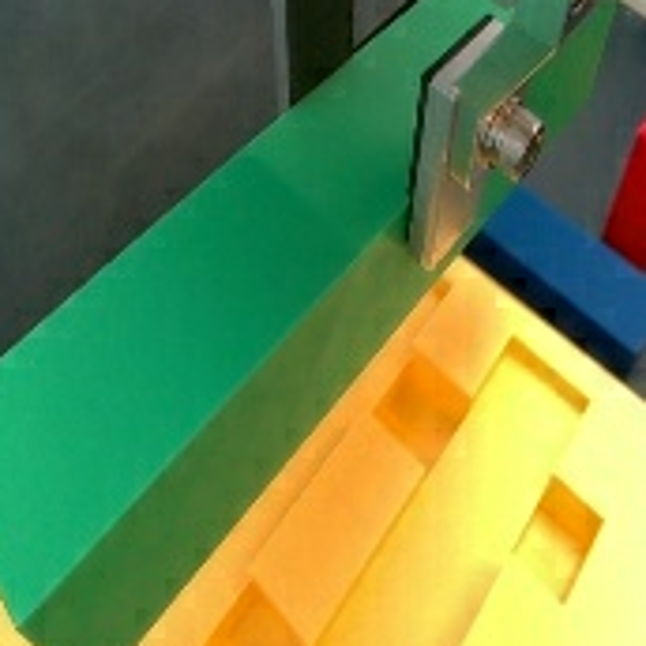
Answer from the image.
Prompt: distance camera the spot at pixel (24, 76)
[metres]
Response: Depth: 0.330 m.

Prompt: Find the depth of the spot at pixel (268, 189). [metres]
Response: 0.131 m or so.

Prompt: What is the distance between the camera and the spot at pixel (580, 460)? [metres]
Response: About 0.242 m from the camera.

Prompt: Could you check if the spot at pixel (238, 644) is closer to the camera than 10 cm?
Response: No

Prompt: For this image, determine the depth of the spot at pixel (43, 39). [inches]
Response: Roughly 13.2 in.

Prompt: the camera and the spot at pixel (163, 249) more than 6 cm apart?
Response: Yes

